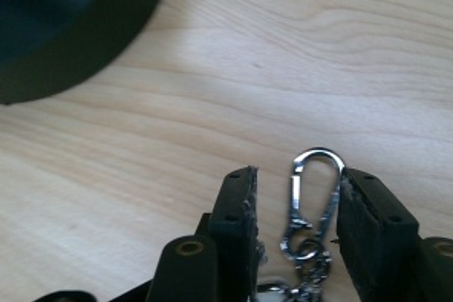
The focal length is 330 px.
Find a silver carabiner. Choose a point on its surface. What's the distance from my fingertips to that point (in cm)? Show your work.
Where the fingertips would meet: pixel (296, 203), depth ≈ 11.2 cm
Silver carabiner: pixel (299, 224), depth ≈ 13.4 cm
Forward = object depth - fingertip depth = 13.4 - 11.2 = 2.2 cm
Right of the fingertips ≈ 0.3 cm
Down from the fingertips ≈ 1.0 cm
Straight-line distance = √(forward² + right² + down²) = √(2.2² + 0.3² + 1.0²) = 2.4 cm
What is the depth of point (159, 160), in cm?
13.9
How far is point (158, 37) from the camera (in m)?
0.143
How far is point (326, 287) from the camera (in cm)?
13.2
